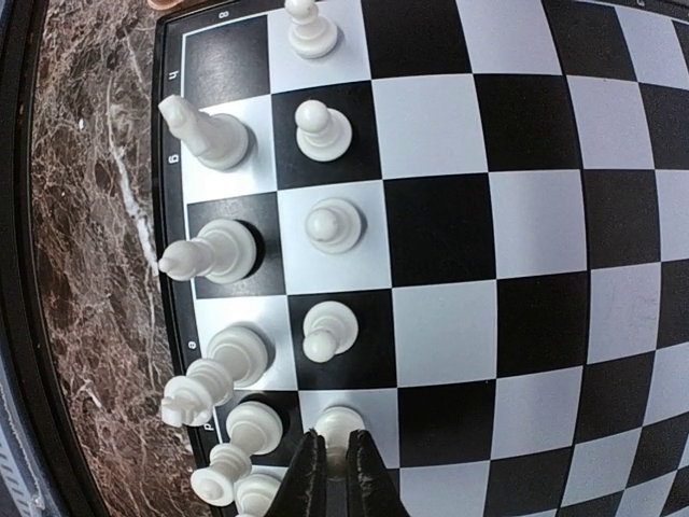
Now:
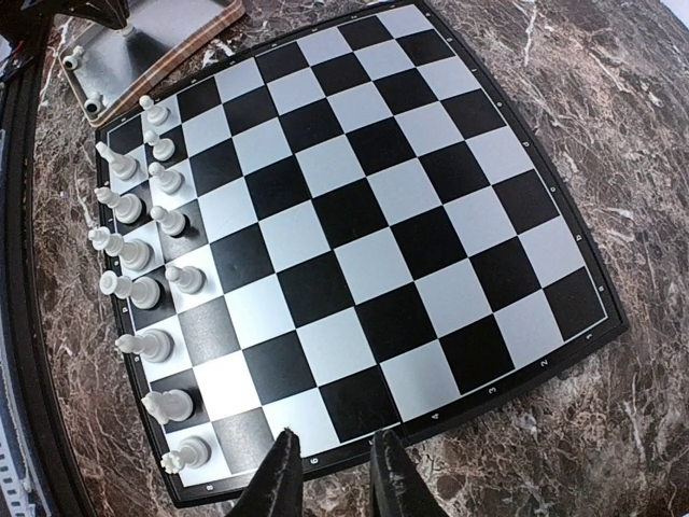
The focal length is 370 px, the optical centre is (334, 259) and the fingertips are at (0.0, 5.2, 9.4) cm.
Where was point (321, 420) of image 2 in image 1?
out of view
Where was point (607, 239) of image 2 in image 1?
out of view
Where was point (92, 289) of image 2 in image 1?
[134, 331]
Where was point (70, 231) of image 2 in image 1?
[93, 206]
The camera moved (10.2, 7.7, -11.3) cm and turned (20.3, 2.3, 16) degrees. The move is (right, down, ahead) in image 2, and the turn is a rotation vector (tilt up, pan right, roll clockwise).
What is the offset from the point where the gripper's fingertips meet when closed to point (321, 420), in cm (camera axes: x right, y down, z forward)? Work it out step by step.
In image 1: out of view, so can't triangulate
Depth by eye ≈ 17.3 cm
Right of the camera ≈ -0.7 cm
Down from the camera ≈ 8.1 cm
Offset = (right, down, depth) - fingertips = (-0.7, 8.1, 17.3) - (0.0, 5.2, 9.4) = (-0.7, 2.9, 7.9) cm
Between the fingers? no
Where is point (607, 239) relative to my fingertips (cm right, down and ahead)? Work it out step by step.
In image 1: out of view, so can't triangulate
Depth by eye ≈ 19.1 cm
Right of the camera ≈ 17.4 cm
Down from the camera ≈ -1.2 cm
Offset = (right, down, depth) - fingertips = (17.4, -1.2, 19.1) - (0.0, 5.2, 9.4) = (17.4, -6.4, 9.7) cm
Between the fingers? no
